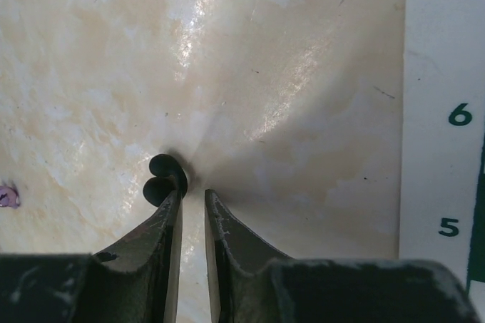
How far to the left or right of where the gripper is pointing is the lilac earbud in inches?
left 6.7 in
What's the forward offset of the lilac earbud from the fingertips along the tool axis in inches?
2.6 in
